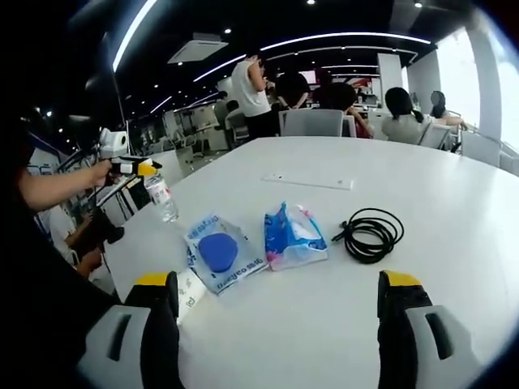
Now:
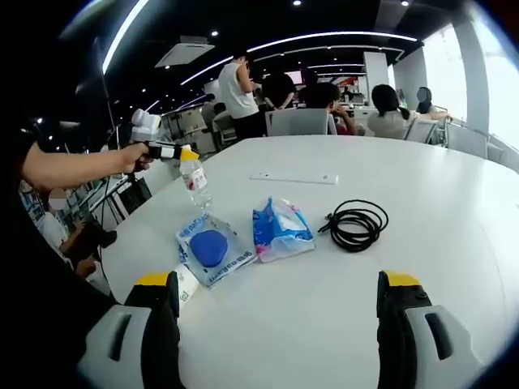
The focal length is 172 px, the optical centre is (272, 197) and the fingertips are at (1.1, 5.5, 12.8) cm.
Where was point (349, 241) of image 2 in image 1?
[363, 252]
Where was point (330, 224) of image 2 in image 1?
[344, 233]
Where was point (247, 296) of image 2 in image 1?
[256, 304]
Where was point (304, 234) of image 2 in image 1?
[318, 243]
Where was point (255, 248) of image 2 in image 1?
[265, 255]
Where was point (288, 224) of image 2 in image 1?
[302, 232]
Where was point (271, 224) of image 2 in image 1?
[284, 230]
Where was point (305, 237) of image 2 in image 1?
[318, 247]
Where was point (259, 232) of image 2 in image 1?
[271, 239]
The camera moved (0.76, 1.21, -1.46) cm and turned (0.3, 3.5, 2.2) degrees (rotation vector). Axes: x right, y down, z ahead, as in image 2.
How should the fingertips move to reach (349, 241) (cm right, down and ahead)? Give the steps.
Match in image 1: (363, 252)
Lens distortion: too large to triangulate
Estimated depth ≈ 29.4 cm
Right of the camera ≈ 14.5 cm
Down from the camera ≈ 8.4 cm
From the fingertips = (right, down, depth) − fingertips = (14.5, 8.4, 29.4) − (1.1, 5.5, 12.8) = (13.4, 2.9, 16.6) cm
Between the fingers? no
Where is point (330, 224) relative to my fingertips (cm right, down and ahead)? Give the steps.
Match in image 1: (344, 233)
Lens distortion: small
Without the rotation = (344, 233) rotated by (-0.3, -3.5, -2.2) degrees = (333, 231)
Disparity in y = 231 − 224 = 7 px, too small to triangulate
Estimated depth ≈ 32.8 cm
Right of the camera ≈ 11.6 cm
Down from the camera ≈ 5.5 cm
From the fingertips = (right, down, depth) − fingertips = (11.6, 5.5, 32.8) − (1.1, 5.5, 12.8) = (10.5, 0.0, 20.0) cm
Between the fingers? no
